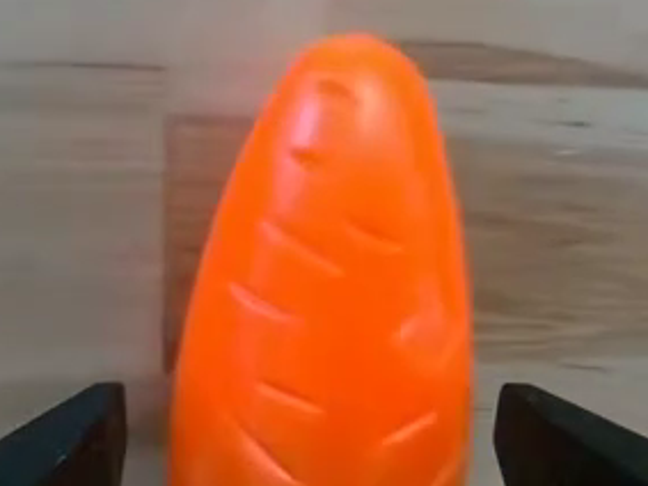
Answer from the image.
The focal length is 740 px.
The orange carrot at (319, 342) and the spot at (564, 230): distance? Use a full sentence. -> The real-world distance between the orange carrot at (319, 342) and the spot at (564, 230) is approximately 0.054m.
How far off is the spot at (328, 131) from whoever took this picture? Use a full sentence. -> The spot at (328, 131) is at a depth of 0.078m.
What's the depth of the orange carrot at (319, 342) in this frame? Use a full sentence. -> From the viewpoint of this photo, the orange carrot at (319, 342) is 0.078m away.
